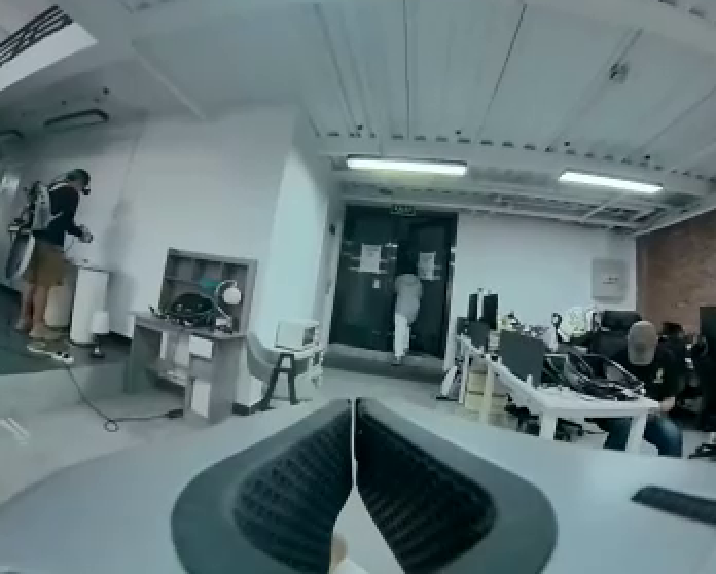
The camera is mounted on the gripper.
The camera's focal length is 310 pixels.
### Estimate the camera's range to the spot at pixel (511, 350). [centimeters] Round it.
208 cm.

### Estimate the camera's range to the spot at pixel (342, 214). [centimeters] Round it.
558 cm.

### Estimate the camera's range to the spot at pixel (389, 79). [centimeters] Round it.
242 cm.

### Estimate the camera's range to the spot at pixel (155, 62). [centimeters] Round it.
203 cm.

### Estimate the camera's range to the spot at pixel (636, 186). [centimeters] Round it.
278 cm.

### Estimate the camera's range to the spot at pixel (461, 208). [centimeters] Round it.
510 cm.

